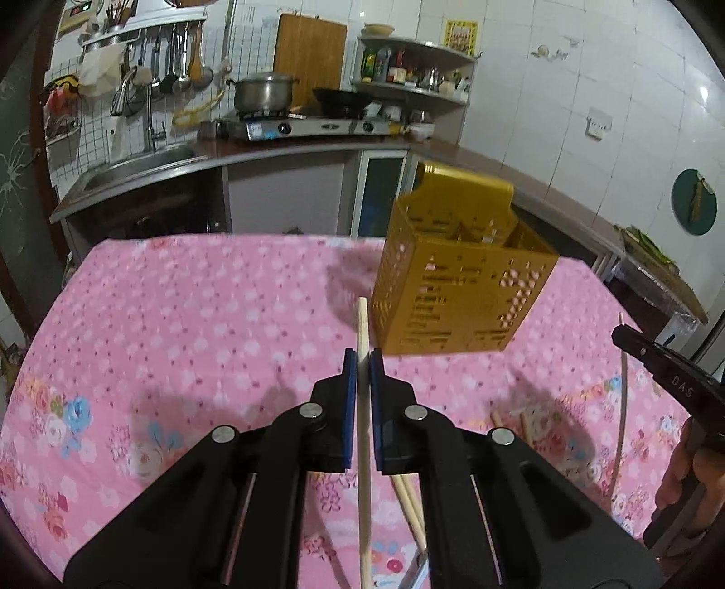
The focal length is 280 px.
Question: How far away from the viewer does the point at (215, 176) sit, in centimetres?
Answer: About 78.2 centimetres

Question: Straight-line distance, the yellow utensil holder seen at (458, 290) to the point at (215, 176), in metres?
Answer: About 0.879 metres

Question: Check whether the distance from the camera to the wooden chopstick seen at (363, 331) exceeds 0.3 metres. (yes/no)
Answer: No

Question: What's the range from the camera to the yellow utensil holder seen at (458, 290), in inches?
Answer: About 8.7 inches

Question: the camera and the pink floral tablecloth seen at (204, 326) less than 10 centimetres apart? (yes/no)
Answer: No

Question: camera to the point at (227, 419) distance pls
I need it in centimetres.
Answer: About 18.4 centimetres

